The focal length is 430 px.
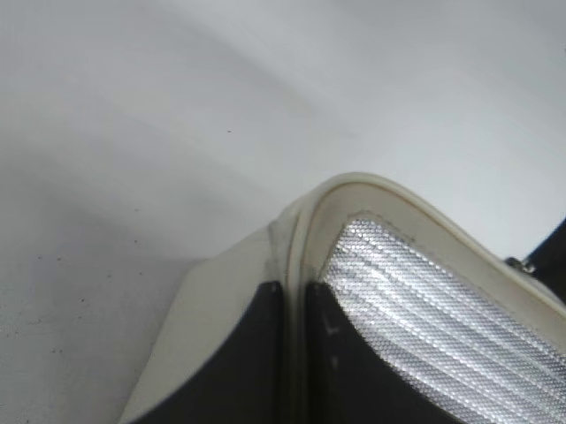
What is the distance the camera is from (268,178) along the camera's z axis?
11.88 inches

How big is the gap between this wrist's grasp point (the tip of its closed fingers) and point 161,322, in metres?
0.152

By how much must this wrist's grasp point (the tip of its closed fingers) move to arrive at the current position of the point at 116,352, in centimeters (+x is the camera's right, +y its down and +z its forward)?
(-9.2, 4.8, 11.6)

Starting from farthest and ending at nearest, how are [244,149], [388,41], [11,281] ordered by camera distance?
[388,41] → [244,149] → [11,281]

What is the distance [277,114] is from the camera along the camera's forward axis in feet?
1.055

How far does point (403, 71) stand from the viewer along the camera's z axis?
38.5 centimetres

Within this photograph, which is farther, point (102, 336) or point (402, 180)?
point (402, 180)

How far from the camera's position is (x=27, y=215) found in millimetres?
241

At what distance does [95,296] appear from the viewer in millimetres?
240

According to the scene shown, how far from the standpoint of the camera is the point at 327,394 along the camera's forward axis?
70 mm

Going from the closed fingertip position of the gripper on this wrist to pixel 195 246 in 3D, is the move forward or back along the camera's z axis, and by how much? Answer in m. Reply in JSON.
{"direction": "forward", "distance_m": 0.148}

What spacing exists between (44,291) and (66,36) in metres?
0.162

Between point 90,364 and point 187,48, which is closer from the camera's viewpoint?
point 90,364

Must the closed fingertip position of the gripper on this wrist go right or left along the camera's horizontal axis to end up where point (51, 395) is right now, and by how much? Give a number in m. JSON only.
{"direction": "left", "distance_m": 0.118}

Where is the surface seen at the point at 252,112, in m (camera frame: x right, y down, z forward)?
(-0.022, -0.062, 0.314)

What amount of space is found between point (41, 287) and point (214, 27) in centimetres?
21.2

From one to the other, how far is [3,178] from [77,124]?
50 mm

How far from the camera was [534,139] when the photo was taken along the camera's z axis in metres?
0.422

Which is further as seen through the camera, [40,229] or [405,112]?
[405,112]

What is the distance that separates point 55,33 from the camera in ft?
0.918

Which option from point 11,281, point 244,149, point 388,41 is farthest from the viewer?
point 388,41

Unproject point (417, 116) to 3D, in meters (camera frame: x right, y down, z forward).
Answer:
(0.116, -0.070, 0.375)

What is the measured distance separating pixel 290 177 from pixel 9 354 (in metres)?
0.192

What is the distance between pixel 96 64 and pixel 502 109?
0.356 m

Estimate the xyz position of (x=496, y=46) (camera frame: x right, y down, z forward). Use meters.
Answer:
(0.217, -0.154, 0.447)

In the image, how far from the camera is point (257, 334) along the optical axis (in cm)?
8.8

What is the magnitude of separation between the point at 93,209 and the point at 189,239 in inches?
2.27
